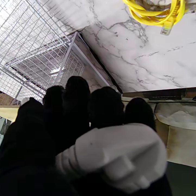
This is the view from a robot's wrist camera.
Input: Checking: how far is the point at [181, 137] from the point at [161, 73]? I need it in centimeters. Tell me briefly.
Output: As the crow flies, the point at [181, 137] to the point at [161, 73] is 37cm.
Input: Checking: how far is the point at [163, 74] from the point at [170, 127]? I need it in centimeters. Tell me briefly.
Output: As the crow flies, the point at [163, 74] to the point at [170, 127] is 37cm.
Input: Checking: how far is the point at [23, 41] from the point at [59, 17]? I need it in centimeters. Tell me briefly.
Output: As the crow flies, the point at [23, 41] to the point at [59, 17] is 15cm.
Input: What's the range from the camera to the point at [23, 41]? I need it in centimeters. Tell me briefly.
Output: Relative to the camera, the point at [23, 41] sits at a depth of 38cm.
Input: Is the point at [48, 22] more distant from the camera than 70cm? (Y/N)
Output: N.
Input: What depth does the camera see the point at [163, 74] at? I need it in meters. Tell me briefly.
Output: From where the picture was taken, the point at [163, 74] is about 0.38m away.
